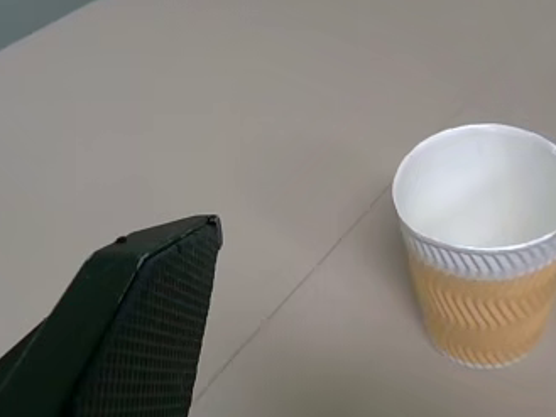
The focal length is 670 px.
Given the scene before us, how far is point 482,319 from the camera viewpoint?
250 millimetres

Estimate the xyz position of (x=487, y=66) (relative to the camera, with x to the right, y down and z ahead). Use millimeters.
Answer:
(140, -96, 430)

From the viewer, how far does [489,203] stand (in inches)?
10.64

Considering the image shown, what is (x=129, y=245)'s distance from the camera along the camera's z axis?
0.086 metres

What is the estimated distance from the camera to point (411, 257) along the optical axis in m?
0.251

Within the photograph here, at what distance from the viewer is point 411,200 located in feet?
0.841

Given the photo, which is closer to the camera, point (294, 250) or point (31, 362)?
point (31, 362)

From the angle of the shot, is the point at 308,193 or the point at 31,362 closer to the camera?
the point at 31,362

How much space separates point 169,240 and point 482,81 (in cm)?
37.2

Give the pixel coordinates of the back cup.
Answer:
(489, 243)

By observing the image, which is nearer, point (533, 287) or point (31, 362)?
point (31, 362)

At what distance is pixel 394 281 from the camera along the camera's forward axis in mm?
321

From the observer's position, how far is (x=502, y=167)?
10.42 inches

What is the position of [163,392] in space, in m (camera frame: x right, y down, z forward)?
(-0.014, 0.022, 0.083)

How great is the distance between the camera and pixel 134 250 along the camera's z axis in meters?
0.083

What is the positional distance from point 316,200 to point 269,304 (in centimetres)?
7.3
